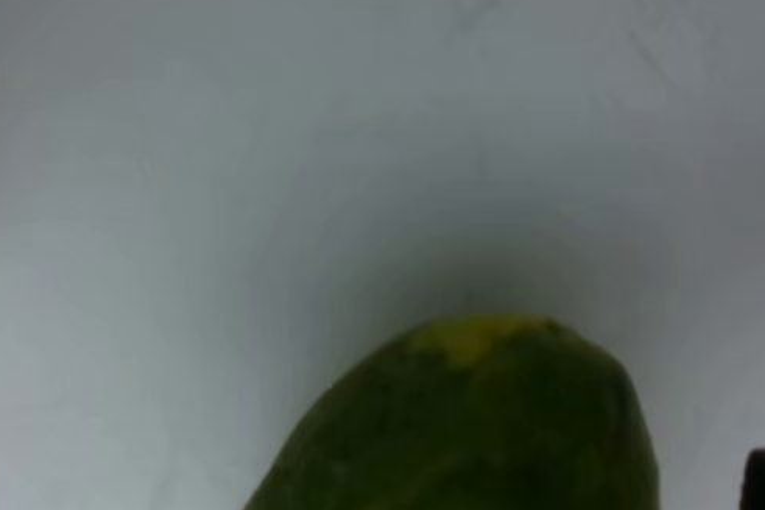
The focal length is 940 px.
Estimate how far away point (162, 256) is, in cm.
17.7
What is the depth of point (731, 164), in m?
0.162
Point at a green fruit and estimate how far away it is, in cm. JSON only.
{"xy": [465, 490], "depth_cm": 13.4}
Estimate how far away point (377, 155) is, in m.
0.169
